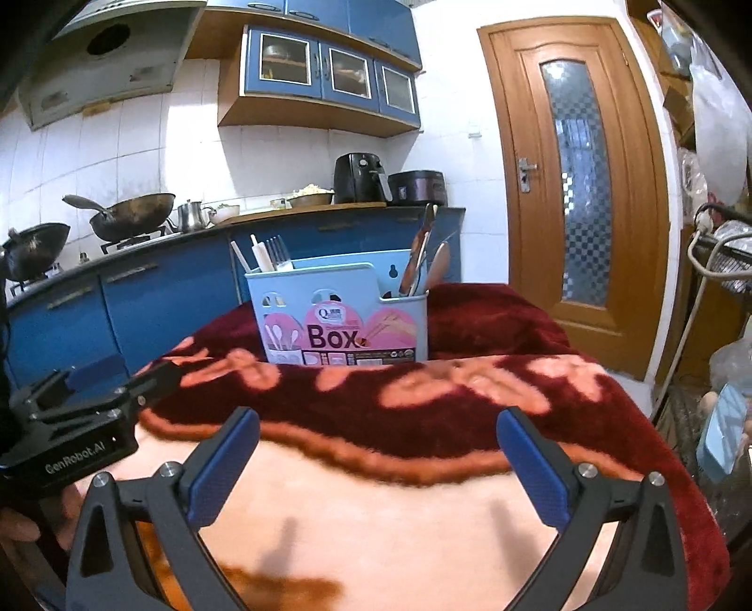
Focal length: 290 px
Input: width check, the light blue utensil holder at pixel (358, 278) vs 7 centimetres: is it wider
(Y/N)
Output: Y.
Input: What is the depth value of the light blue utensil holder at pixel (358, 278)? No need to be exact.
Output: 0.26 metres or so.
